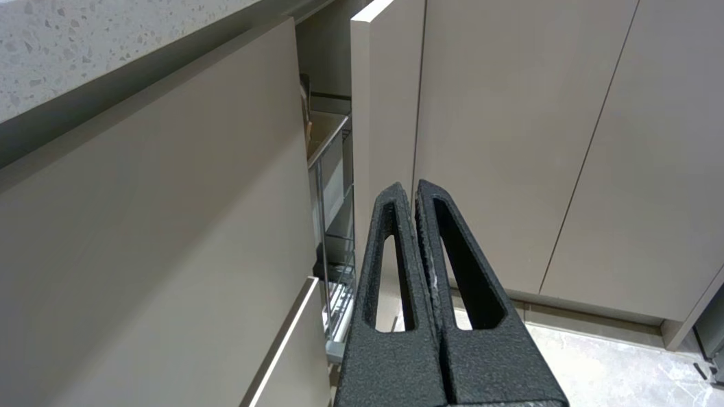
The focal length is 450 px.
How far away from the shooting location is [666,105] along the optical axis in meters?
0.708

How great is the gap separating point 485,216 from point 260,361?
24.09 inches

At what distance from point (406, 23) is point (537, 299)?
782mm

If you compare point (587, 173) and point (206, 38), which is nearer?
point (206, 38)

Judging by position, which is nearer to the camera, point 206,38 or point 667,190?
point 206,38

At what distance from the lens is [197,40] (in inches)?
11.88

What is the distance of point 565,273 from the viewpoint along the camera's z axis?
968 millimetres

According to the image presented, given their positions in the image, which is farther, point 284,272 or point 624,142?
point 624,142

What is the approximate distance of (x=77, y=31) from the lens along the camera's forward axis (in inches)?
6.97

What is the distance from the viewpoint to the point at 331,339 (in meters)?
0.823

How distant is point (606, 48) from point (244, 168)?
24.06 inches

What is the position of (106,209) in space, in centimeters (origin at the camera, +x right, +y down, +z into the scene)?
(-13.3, 0.3, 23.7)

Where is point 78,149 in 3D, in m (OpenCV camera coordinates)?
(-0.132, -0.025, 0.214)

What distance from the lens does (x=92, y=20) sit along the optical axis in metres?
0.183

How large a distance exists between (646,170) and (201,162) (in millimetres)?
774

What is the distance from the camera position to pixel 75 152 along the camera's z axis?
21.3 cm

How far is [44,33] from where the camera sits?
0.165m
